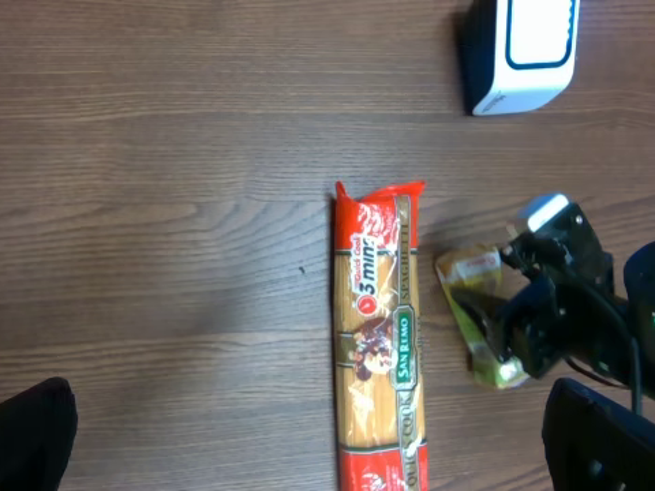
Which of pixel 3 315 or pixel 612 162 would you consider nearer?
pixel 3 315

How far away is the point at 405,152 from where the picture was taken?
47.0 cm

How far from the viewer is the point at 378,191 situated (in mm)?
438

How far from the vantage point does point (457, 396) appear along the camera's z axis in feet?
1.52

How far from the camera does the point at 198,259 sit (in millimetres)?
412

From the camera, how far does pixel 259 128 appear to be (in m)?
0.43

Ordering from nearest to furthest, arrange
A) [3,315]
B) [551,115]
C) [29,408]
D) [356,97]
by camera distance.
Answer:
1. [29,408]
2. [3,315]
3. [356,97]
4. [551,115]

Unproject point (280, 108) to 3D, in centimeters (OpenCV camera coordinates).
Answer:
(-4.8, -13.7, 44.2)

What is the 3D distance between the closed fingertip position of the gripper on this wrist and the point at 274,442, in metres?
0.36

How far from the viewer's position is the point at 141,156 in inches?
16.00

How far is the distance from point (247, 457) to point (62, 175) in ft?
1.02

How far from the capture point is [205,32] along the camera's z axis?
430 mm

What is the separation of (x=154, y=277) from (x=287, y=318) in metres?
0.13

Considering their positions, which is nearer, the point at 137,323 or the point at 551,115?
the point at 137,323

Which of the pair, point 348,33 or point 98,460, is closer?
point 98,460

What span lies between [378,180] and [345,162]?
0.126 feet

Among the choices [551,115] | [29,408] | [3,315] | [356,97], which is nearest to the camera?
[29,408]

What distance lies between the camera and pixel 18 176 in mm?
380

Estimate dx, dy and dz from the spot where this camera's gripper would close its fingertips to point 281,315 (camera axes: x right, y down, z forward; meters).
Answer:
(-0.038, 0.034, 0.331)

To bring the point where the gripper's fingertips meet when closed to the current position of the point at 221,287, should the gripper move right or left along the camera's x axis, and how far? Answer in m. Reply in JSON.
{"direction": "left", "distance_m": 0.094}

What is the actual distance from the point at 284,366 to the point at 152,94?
0.29 m

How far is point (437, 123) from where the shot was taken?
1.579 ft

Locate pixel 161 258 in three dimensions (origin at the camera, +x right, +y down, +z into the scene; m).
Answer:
(-0.155, 0.012, 0.404)

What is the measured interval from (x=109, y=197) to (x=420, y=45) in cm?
35.7

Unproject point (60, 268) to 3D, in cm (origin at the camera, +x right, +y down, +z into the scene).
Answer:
(-24.0, 2.0, 38.3)

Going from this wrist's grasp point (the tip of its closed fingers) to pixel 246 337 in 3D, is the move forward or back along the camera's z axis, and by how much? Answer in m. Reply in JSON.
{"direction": "forward", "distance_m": 0.322}

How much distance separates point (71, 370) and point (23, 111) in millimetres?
239
